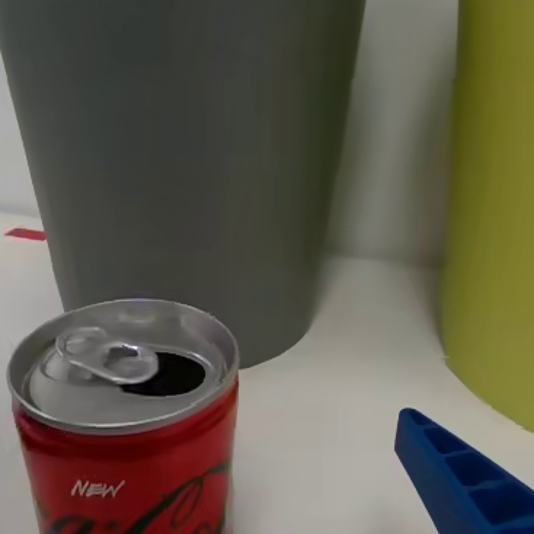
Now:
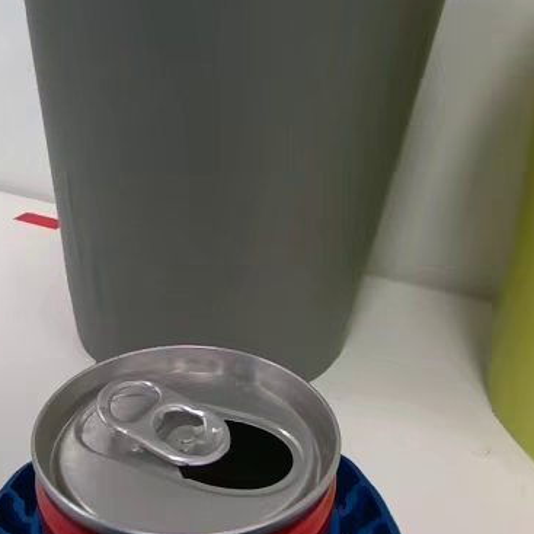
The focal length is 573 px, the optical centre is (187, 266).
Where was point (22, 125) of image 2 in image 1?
[5, 147]
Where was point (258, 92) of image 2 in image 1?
[201, 95]
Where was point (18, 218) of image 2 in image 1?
[8, 234]
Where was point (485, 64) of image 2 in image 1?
[417, 55]
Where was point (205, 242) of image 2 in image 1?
[171, 230]
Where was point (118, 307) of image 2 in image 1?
[101, 297]
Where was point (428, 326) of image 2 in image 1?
[389, 296]
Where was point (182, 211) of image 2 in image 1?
[148, 205]
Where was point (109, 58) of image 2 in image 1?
[72, 78]
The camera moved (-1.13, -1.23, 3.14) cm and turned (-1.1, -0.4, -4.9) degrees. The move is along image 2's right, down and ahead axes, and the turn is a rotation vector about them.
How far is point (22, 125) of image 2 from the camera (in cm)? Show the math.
In image 1: (5, 147)
Lens distortion: small
Corrected for the turn = (5, 147) rotated by (1.1, 0.4, 4.9) degrees = (20, 121)
Parallax in y = 121 - 125 = -4 px, too small to triangulate
Depth ≈ 48.9 cm
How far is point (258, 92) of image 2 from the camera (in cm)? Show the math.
In image 1: (201, 95)
Lens distortion: small
Corrected for the turn = (201, 95) rotated by (1.1, 0.4, 4.9) degrees = (220, 85)
Parallax in x = 220 - 258 = -38 px
Pixels from centre = 220 - 187 = 33 px
Depth = (focal length * move right - pixels from centre * move ahead) / parallax = (573 * (-1.13) - 33 * 3.14) / (-38) = (-647.49 - 103.62) / (-38) = -751.11 / (-38) = 19.8 cm
